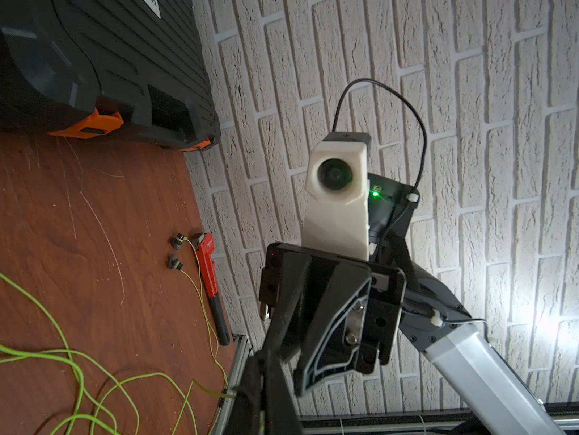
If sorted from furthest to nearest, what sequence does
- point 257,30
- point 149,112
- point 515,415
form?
point 257,30
point 515,415
point 149,112

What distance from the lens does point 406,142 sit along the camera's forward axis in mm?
514

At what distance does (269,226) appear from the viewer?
55.9 cm

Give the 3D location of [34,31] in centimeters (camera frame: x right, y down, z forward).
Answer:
(-14.6, -10.0, 12.7)

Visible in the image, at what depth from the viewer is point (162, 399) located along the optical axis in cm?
27.8

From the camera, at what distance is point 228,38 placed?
48.1 centimetres

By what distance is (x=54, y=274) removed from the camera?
18.0cm

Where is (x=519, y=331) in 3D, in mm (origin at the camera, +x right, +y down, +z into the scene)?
(510, 238, 596)

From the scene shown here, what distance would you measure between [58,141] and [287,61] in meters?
0.416

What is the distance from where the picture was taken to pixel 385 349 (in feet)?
0.541

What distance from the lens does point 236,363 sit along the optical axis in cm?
52.9

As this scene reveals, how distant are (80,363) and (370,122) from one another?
21.62 inches

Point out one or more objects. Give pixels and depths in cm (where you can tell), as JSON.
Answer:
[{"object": "brick wall", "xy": [557, 323]}, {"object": "black case", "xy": [72, 56], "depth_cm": 15.0}]

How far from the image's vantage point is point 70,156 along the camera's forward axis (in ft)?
0.703

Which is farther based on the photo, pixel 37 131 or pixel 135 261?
pixel 135 261

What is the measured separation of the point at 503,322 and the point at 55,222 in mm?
818

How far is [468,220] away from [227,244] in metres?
0.518

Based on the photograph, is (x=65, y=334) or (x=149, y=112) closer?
(x=65, y=334)
